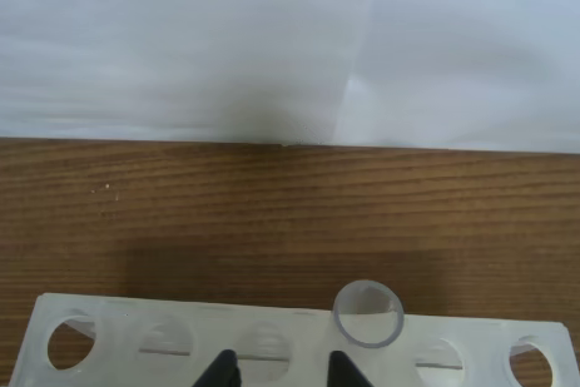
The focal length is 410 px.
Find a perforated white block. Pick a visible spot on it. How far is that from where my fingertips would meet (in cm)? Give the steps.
Where the fingertips would meet: pixel (281, 376), depth: about 9.7 cm
Perforated white block: pixel (440, 373), depth: about 13.4 cm
Ahead = object depth - fingertip depth = 13.4 - 9.7 = 3.7 cm
Right of the fingertips: about 5.3 cm
Down from the fingertips: about 1.3 cm
Distance = sqrt(ahead^2 + right^2 + down^2) = sqrt(3.7^2 + 5.3^2 + 1.3^2) = 6.6 cm
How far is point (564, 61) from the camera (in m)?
0.221
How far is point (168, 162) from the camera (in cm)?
27.3
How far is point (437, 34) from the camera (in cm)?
20.6
